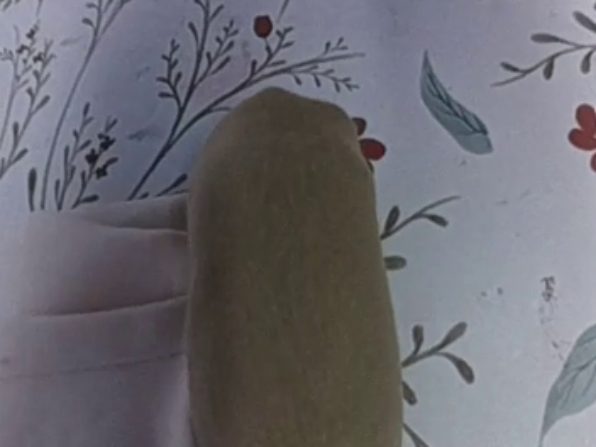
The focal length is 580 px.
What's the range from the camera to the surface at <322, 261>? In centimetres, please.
That's 8.8 centimetres.

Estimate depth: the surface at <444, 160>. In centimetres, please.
I'd estimate 13.1 centimetres.

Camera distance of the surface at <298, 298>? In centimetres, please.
The camera is 8.6 centimetres from the surface at <298, 298>.

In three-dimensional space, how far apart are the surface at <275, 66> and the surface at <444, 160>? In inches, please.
~2.0 inches

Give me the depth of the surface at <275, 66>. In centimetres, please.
14.8 centimetres, roughly.

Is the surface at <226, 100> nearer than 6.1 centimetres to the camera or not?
No

